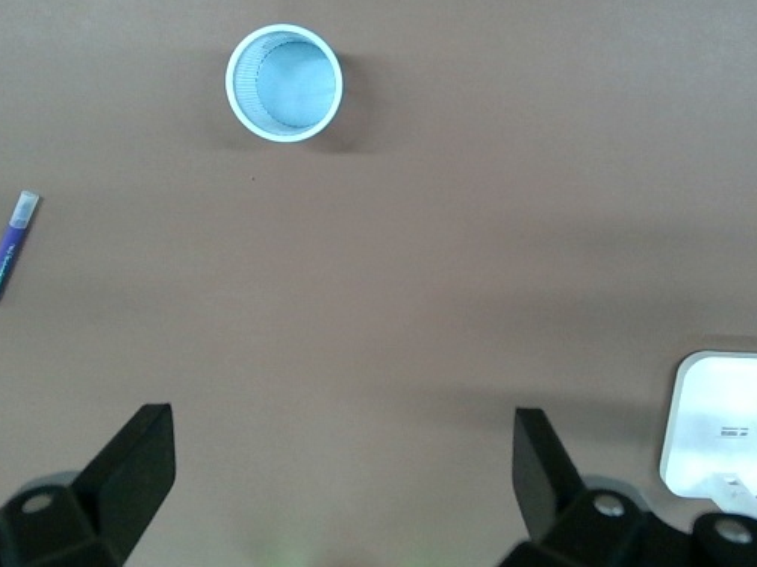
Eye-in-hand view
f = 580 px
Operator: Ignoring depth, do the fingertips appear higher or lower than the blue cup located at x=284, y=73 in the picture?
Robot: Lower
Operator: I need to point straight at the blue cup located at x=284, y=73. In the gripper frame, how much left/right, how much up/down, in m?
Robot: Left: 0.082m; up: 0.143m
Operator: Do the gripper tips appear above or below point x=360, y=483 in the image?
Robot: Above
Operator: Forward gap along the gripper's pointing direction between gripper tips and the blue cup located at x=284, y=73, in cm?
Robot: 39.0cm
